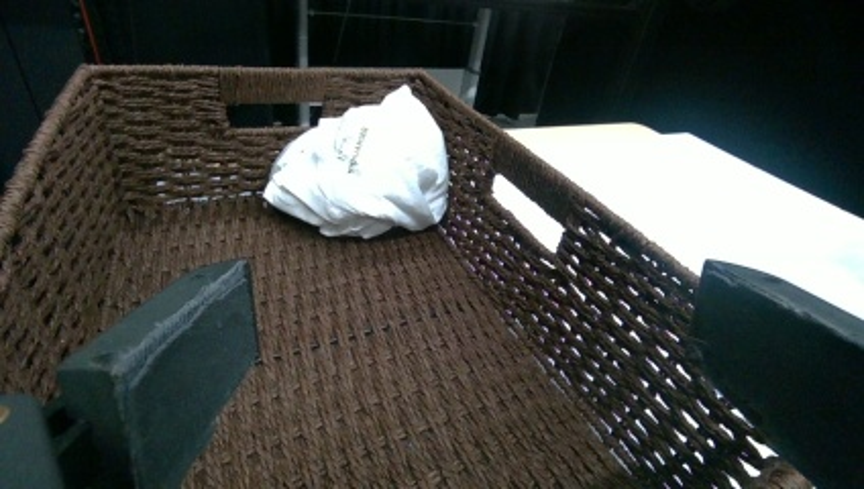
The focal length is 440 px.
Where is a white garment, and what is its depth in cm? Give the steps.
Position in the image: (357, 182)
Edge pixels: (283, 210), (443, 144)
Span in pixels = √((443 - 283)² + (210 - 144)²) = 173 px
Real span ≈ 14.0 cm
Depth = focal length · real span / span in pixels = 440 · 14.0 / 173 = 35.6 cm
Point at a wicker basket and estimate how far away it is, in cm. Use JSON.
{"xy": [477, 363], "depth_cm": 28.4}
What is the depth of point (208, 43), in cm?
122.4
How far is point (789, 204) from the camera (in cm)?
59.0
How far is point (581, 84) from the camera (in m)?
1.50
